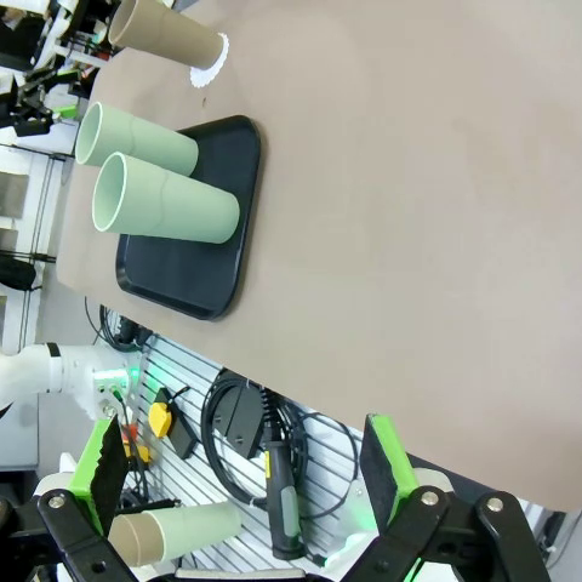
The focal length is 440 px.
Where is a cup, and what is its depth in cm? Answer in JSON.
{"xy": [140, 199], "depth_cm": 43.1}
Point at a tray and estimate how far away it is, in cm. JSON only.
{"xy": [188, 278], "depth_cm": 60.4}
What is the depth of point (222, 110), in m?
0.58
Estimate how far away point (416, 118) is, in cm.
34.9
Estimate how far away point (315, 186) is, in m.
0.44
